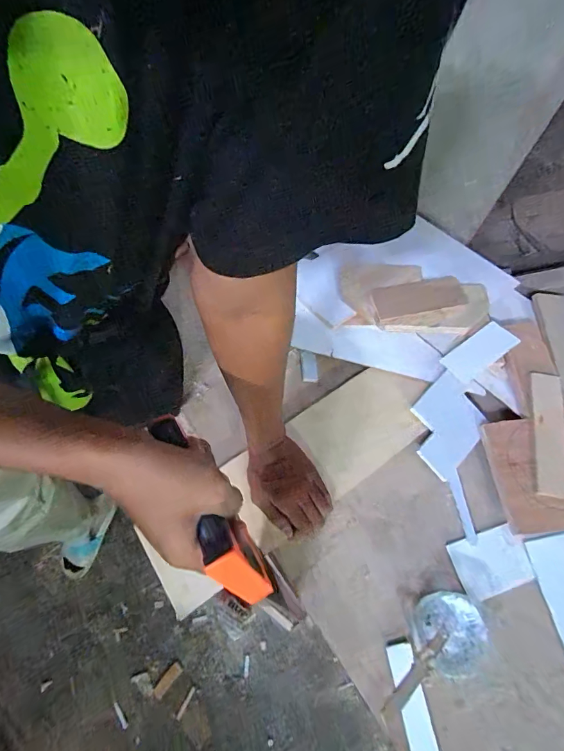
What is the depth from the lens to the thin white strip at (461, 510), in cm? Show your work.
Edges: (452, 475), (474, 544)
Physical span parallel to the image plane ≈ 10.2 cm
Span in the image = √((474 - 452)² + (544 - 475)²) = 72 px
Focal length ≈ 370 px
Depth = focal length × physical span / span in the image = 370 × 10.2 / 72 = 52.4 cm
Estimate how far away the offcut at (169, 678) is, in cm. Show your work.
Edges: (180, 664), (154, 697)
Physical span parallel to the image plane ≈ 12.1 cm
Span in the image = √((180 - 154)² + (697 - 664)²) = 42 px
Depth = focal length × physical span / span in the image = 370 × 12.1 / 42 = 106.6 cm
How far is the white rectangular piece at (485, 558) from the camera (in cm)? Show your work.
Edges: (457, 576), (526, 550)
Physical span parallel to the image plane ≈ 9.5 cm
Span in the image = √((526 - 457)² + (576 - 550)²) = 74 px
Depth = focal length × physical span / span in the image = 370 × 9.5 / 74 = 47.5 cm
